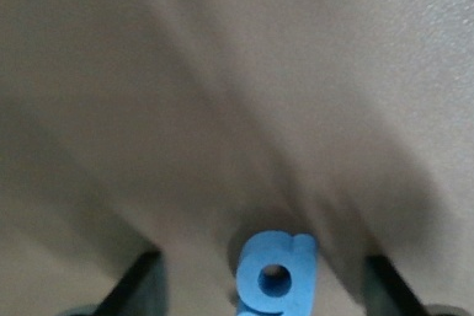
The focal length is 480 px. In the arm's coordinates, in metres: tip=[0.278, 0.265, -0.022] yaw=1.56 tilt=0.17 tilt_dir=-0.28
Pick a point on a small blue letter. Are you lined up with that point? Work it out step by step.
Small blue letter: at (277, 263)
Where the gripper would land: (266, 266)
Gap right in the image ≈ 0.006 m
Gap up in the image ≈ 0.016 m
Image right, in the arm's axes = (cos(yaw), sin(yaw)) = (cos(1.56), sin(1.56)) = (0.011, 1.000)
Image up, in the arm's axes = (-sin(yaw), cos(yaw)) = (-1.000, 0.011)
Move = gap right × image right + gap up × image up = 0.006 × (0.011, 1.000) + 0.016 × (-1.000, 0.011) = (-0.016, 0.006) m
Goal = tip + move = (0.278, 0.265) + (-0.016, 0.006) = (0.262, 0.271) m
Length of the move = √((-0.016)² + 0.006²) = 0.017 m
Lined up (within 0.02 m)? 0.017 < 0.02, so yes
